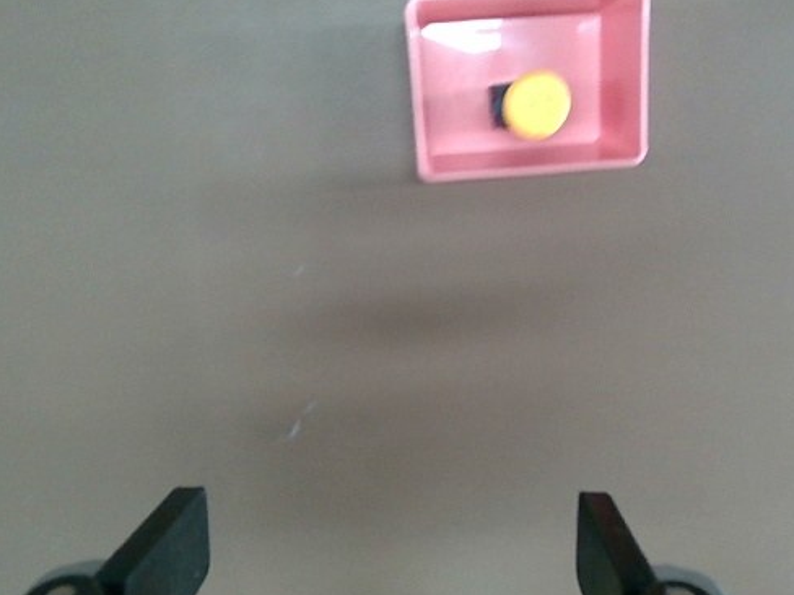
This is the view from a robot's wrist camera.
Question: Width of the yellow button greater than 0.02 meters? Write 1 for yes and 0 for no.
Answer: 1

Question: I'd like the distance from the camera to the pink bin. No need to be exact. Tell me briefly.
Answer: Around 0.44 meters.

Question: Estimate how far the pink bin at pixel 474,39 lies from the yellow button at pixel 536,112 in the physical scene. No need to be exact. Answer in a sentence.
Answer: I get 0.10 meters.

